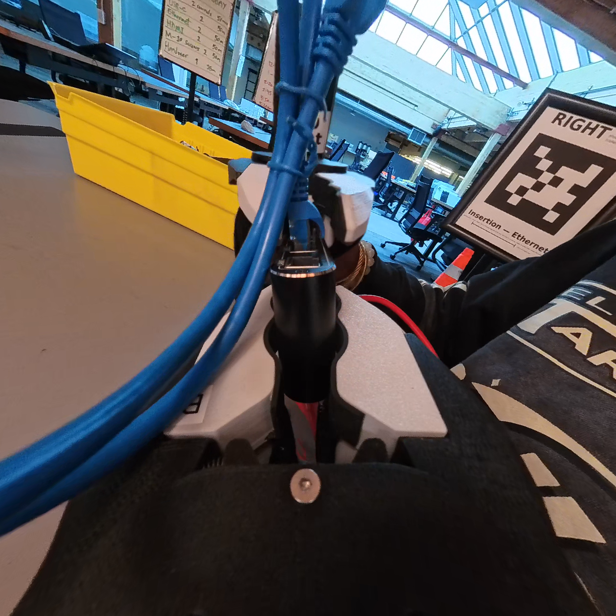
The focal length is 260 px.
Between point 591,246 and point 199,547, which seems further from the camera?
point 591,246

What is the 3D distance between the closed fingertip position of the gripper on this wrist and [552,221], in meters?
0.637

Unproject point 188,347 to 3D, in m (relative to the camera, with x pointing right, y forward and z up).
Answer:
(-0.031, 0.067, -0.010)

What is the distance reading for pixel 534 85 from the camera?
464.2cm

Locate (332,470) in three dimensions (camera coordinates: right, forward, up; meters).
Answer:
(0.005, 0.052, -0.033)

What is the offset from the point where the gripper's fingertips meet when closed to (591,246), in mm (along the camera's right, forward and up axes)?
(270, 102, 49)

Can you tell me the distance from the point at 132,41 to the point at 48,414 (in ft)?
20.558

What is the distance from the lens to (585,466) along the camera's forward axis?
135mm

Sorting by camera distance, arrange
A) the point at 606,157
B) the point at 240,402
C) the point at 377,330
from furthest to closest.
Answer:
the point at 606,157 > the point at 377,330 > the point at 240,402

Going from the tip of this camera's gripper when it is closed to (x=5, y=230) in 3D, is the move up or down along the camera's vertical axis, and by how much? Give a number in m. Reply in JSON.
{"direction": "up", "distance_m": 0.059}

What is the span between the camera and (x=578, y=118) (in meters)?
0.486

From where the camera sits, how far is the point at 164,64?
371.1cm

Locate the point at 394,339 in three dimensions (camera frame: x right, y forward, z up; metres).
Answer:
(0.031, 0.091, -0.011)

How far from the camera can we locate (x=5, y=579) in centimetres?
9.1

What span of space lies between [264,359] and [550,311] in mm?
240

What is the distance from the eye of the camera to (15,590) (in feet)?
0.294

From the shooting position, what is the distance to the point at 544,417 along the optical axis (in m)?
0.161

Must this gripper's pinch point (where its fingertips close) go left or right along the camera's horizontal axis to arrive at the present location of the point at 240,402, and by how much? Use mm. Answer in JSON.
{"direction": "left", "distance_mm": 17}

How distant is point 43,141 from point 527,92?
23.724 ft

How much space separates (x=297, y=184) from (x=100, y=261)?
0.820 ft

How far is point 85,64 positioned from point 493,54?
6.178 meters

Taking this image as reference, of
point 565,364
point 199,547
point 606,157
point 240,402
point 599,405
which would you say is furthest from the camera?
point 606,157

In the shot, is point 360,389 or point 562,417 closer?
point 360,389

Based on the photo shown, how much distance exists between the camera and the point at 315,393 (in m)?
0.100

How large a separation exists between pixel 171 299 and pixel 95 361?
8.4 cm

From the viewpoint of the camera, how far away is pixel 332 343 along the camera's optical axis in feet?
0.313

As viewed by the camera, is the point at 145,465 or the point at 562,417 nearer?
the point at 145,465
